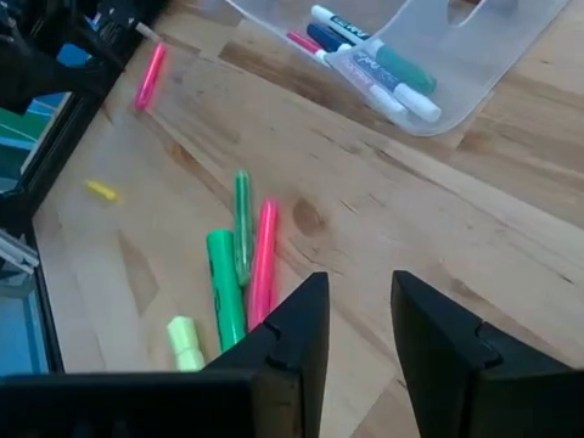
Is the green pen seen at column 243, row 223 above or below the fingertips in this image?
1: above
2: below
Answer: 1
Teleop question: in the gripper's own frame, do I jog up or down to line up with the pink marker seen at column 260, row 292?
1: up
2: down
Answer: 2
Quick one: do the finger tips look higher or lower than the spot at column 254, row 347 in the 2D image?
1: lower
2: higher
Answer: 2
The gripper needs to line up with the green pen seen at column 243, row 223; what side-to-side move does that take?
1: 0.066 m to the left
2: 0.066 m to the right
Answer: 1
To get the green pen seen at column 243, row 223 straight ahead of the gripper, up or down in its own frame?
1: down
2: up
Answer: 1
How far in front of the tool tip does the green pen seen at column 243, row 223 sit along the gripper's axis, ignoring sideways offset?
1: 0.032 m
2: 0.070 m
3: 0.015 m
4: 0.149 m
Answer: 4
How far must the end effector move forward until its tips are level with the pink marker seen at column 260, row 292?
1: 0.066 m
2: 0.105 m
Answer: 2
